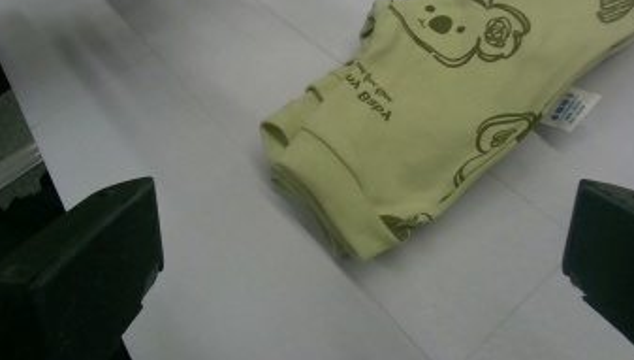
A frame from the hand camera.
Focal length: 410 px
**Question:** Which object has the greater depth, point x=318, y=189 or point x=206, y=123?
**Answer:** Point x=206, y=123 sits farther back.

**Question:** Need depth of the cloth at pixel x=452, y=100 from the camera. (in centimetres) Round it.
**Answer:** Estimated at 22 centimetres.

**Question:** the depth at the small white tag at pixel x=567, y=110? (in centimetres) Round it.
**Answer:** The depth is 21 centimetres.

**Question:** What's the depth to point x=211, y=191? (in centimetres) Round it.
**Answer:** Close to 25 centimetres.

